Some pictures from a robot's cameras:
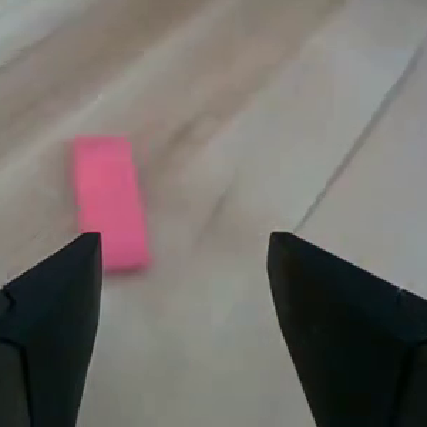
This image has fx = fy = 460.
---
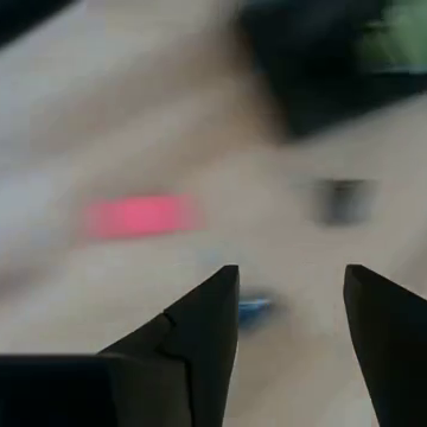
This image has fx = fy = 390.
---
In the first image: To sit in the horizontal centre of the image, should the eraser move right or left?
Right.

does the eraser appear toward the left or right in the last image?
Left.

